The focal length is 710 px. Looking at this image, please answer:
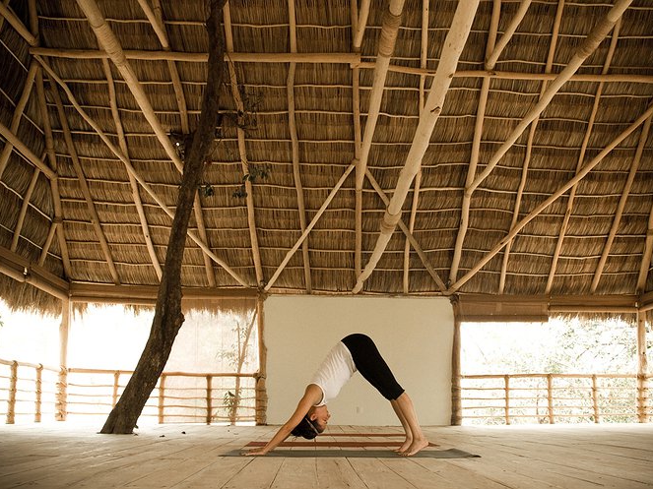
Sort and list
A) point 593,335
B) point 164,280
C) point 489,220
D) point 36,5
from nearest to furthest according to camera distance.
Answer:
point 164,280
point 36,5
point 489,220
point 593,335

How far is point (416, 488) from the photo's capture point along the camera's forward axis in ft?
7.99

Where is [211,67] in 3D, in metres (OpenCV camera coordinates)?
(-0.99, -1.53, 6.14)

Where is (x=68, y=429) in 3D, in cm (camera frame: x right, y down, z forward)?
(-234, 168, 648)

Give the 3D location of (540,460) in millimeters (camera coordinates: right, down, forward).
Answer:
(1042, 1057, 3442)

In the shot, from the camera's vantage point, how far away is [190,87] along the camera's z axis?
7.97 m

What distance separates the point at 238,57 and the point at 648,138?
495 centimetres

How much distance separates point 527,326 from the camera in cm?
1418

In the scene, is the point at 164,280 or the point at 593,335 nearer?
the point at 164,280

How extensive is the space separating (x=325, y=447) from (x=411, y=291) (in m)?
5.37

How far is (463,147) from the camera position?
848 cm

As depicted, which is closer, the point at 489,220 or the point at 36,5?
the point at 36,5

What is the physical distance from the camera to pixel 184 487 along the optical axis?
2.42m

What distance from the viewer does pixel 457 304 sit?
9.51 meters

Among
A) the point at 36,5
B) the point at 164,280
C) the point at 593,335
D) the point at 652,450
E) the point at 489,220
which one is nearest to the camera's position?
the point at 652,450

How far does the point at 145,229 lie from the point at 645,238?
6.46 meters

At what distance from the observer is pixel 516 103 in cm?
810

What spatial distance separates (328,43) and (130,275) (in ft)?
13.8

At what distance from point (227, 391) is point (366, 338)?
6.56 metres

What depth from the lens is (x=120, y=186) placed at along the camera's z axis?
8.85 m

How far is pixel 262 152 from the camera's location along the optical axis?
8539 millimetres

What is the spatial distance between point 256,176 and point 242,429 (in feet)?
8.95

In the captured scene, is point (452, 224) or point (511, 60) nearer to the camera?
point (511, 60)
